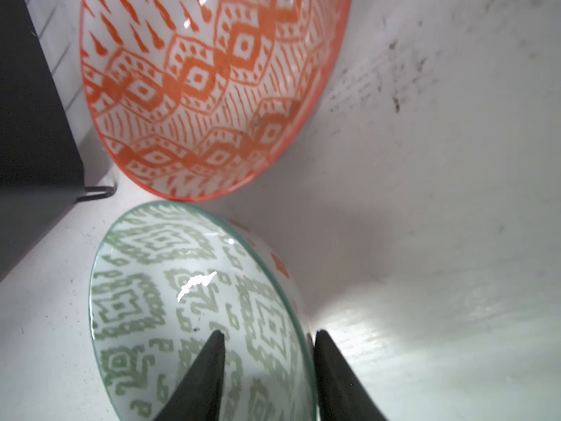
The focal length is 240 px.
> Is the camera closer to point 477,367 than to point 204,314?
yep
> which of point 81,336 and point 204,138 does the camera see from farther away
point 81,336
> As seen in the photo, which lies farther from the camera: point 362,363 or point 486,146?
point 362,363
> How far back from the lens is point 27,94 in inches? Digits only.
5.5
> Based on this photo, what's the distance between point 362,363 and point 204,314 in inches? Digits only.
3.6
